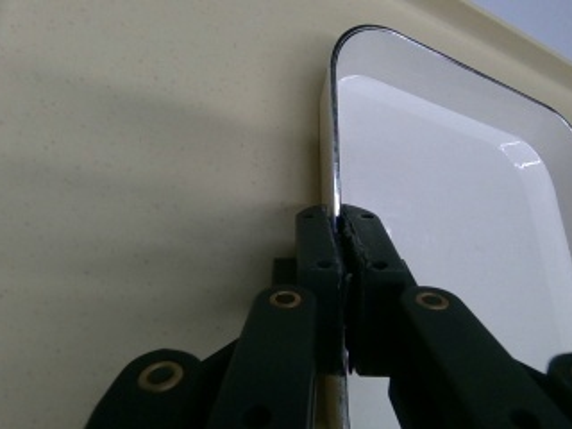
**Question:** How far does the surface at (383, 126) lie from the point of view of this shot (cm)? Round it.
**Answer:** 16 centimeters

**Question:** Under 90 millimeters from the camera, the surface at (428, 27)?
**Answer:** no

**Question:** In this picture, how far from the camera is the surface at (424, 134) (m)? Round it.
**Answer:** 0.17 meters

